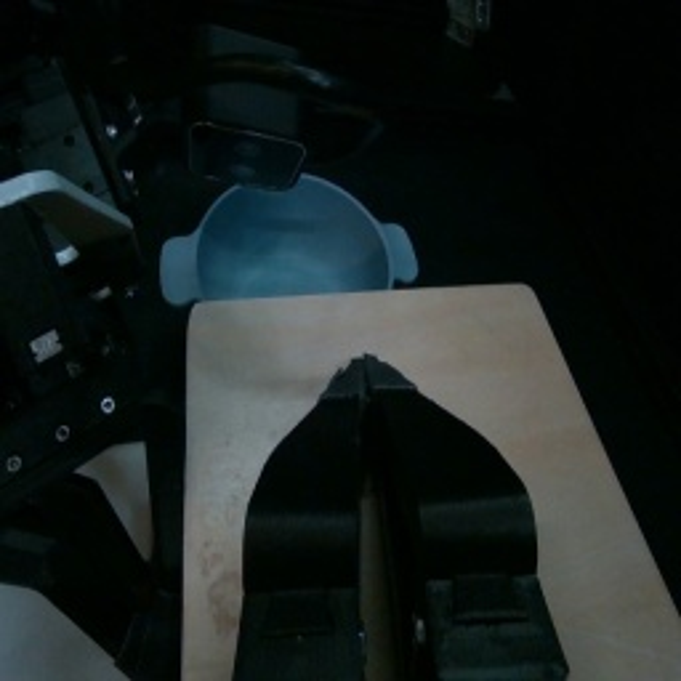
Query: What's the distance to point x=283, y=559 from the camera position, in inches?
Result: 2.8
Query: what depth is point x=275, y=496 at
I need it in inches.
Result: 3.0
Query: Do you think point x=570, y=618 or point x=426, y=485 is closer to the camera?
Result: point x=426, y=485
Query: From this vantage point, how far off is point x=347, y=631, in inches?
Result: 2.7
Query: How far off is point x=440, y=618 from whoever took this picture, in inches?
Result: 2.7
